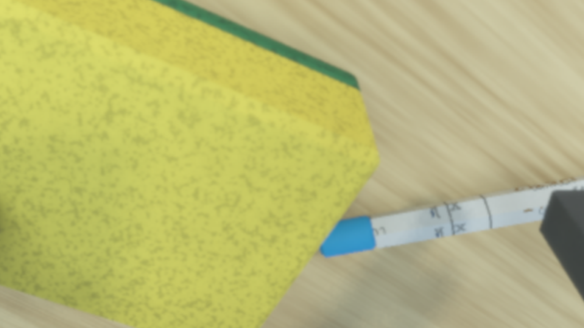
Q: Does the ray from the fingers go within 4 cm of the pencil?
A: No.
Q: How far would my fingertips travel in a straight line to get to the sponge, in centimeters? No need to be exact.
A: 4 cm.
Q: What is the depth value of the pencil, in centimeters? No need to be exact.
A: 12 cm.
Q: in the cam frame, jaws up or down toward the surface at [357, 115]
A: Up.
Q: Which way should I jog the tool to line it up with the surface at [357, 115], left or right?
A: Right.
